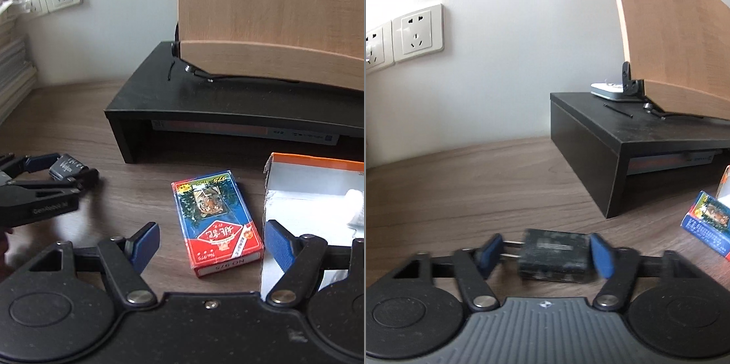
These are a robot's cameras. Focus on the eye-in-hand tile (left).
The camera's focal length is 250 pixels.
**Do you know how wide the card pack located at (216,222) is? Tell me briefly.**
About 5.9 cm across.

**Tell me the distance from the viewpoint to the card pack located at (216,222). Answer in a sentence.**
I'd say 20.2 cm.

